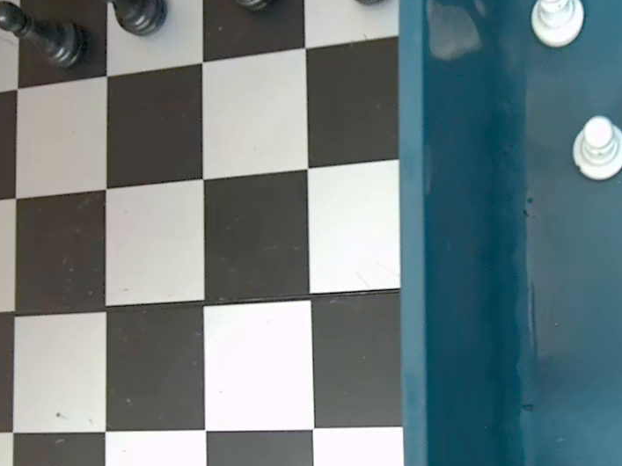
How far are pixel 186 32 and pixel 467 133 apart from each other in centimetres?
10.8

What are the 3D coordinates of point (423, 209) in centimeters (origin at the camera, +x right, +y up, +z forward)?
(2.4, 0.5, 12.4)

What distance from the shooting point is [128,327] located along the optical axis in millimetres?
214

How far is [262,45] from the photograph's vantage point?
203 mm

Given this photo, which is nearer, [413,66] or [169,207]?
[413,66]

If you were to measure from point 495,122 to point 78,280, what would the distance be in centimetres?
14.4

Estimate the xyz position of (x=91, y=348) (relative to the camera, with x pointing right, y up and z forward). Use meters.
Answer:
(-0.066, -0.036, 0.220)

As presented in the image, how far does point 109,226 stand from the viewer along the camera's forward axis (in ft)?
0.727

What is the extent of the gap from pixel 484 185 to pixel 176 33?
115mm

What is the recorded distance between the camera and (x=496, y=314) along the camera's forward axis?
0.162 metres

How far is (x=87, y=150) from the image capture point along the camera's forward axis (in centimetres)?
22.9

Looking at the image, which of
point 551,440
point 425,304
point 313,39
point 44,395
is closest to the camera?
point 425,304

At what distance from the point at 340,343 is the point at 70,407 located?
95 millimetres

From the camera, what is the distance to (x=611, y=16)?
16.6 centimetres

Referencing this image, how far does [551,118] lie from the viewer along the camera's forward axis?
172mm

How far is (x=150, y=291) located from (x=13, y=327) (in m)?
0.053

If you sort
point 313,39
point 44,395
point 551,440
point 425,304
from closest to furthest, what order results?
point 425,304, point 551,440, point 313,39, point 44,395

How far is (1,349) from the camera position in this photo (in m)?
0.236

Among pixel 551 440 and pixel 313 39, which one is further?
pixel 313 39

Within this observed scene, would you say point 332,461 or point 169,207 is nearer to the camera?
point 332,461

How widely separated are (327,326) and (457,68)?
0.080 metres

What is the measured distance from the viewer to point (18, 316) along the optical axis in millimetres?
234

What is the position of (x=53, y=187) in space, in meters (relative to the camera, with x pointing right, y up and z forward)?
(-0.080, 0.013, 0.234)
